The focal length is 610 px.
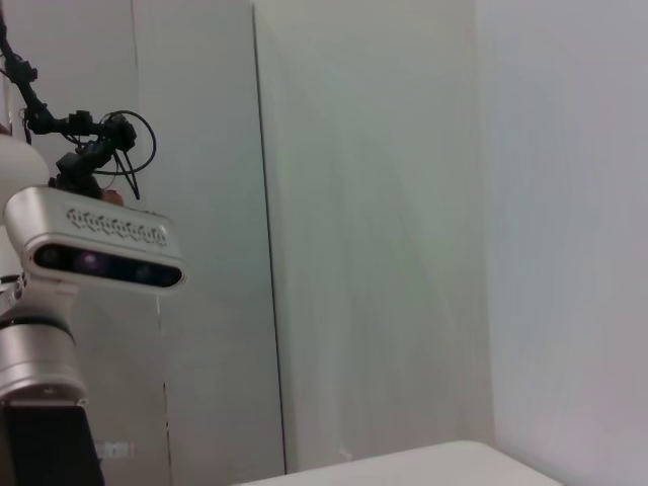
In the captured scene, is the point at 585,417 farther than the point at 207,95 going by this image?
No

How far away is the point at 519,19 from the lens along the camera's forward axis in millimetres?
676

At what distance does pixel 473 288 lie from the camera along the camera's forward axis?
1055 millimetres

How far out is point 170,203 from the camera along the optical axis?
1.845 m

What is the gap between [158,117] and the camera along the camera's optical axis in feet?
5.902

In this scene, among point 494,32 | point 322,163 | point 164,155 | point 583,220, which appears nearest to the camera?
point 583,220

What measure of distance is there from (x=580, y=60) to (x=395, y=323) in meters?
0.794

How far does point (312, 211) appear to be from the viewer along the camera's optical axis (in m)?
1.654

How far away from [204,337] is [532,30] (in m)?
1.520

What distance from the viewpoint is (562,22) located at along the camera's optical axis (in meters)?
0.622

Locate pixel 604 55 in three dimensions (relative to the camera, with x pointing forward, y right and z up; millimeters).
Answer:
(580, 257, 178)

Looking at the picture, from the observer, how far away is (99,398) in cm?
185.4

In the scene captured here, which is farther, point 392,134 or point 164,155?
point 164,155

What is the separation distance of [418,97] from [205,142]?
0.896 metres

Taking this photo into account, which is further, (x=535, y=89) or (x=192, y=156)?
(x=192, y=156)

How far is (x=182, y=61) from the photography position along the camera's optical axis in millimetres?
1814

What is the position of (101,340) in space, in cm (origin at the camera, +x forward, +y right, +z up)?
(183.6, -68.0, -28.5)

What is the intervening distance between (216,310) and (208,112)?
2.018 ft

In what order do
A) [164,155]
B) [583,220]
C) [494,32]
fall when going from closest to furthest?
[583,220] < [494,32] < [164,155]

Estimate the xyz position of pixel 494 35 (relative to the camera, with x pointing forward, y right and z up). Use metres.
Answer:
(0.714, 0.189, 0.242)

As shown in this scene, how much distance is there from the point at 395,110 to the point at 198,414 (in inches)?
48.42

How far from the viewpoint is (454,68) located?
1052 mm

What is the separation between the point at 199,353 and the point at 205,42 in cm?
95.8
